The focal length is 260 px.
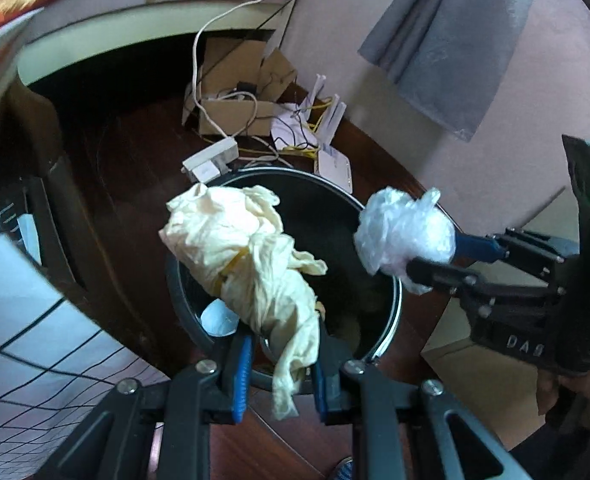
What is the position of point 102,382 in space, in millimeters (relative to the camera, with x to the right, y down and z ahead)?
(-136, 101, 129)

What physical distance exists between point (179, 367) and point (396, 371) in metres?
0.419

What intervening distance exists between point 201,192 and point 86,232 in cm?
37.1

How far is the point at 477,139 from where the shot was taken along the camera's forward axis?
0.511 meters

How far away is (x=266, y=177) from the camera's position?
11.51 inches

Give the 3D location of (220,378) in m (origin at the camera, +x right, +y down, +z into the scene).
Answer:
(-0.023, 0.044, 0.072)

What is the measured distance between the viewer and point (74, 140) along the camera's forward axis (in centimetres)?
50.7

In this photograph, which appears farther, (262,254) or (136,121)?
(136,121)

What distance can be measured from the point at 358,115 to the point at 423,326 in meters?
0.621

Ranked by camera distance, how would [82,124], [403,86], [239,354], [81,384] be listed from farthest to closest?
[82,124] > [403,86] > [81,384] > [239,354]

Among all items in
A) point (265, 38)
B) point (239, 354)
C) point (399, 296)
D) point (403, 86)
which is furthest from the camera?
point (265, 38)

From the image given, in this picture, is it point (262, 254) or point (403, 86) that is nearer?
point (262, 254)

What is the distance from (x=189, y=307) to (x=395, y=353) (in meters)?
0.456

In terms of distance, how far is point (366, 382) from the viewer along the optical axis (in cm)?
6.8

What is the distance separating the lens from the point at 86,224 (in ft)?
1.111

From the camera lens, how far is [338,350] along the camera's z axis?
0.088 meters

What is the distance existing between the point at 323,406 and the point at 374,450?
0.024 meters

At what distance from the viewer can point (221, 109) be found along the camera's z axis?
0.580m

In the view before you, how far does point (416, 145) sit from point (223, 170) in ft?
1.721

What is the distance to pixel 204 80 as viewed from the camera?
26.71 inches

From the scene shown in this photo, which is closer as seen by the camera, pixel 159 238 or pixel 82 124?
pixel 159 238

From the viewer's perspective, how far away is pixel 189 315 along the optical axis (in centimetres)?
18.9

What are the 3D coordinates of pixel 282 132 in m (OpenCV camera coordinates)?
(-0.031, -0.300, 0.686)
